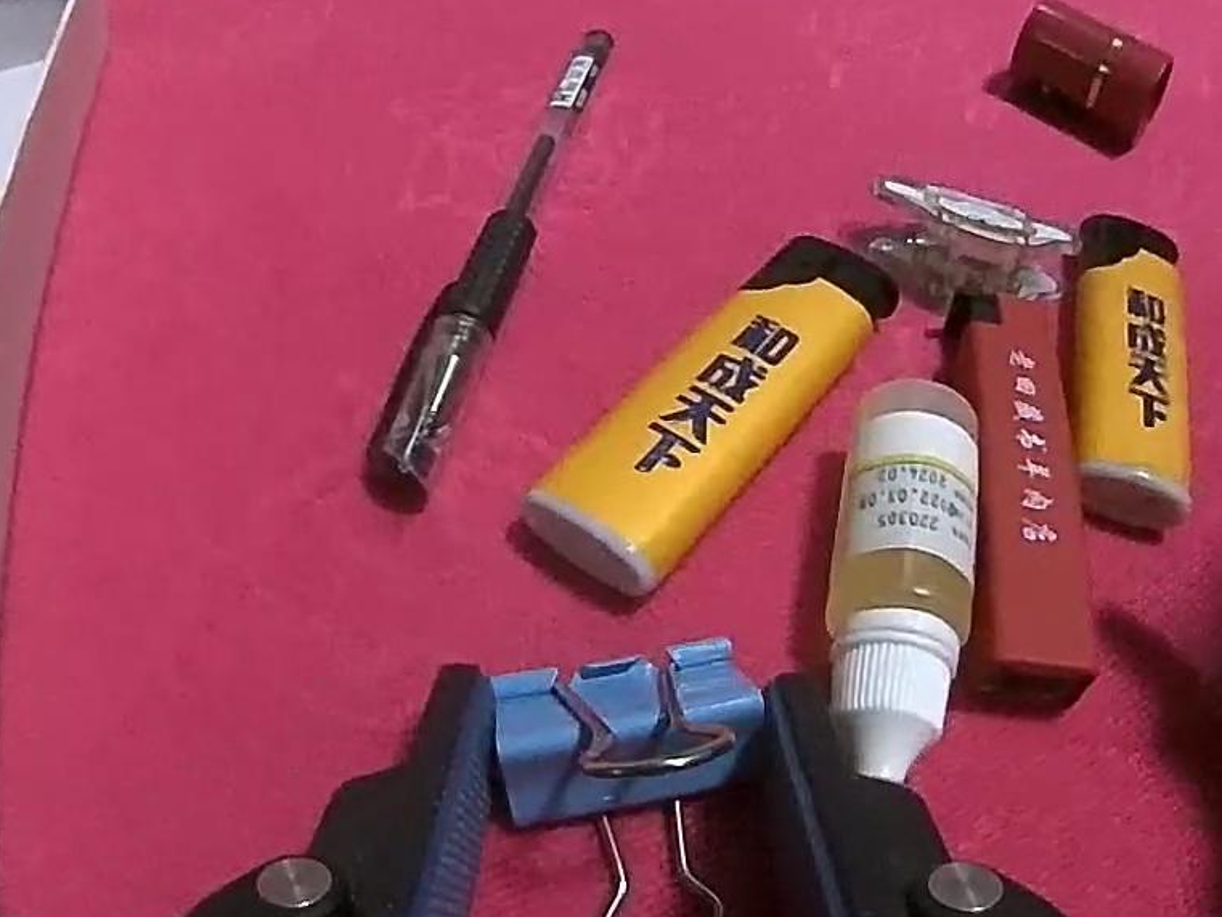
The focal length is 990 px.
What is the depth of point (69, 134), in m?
0.19
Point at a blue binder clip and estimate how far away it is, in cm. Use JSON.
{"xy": [628, 744], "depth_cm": 11.2}
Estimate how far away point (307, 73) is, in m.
0.23
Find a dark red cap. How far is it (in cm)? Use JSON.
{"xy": [1089, 73], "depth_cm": 22.7}
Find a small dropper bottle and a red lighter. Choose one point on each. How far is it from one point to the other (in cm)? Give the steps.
Small dropper bottle: pixel (901, 550), depth: about 12.8 cm
Red lighter: pixel (1025, 501), depth: about 14.1 cm
Offset in the image plane: about 2.5 cm
Depth offset = 14.1 - 12.8 = 1.3 cm
Total distance = sqrt(offset in the image plane^2 + depth offset^2) = sqrt(2.5^2 + 1.3^2) = 2.8 cm
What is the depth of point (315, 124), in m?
0.22
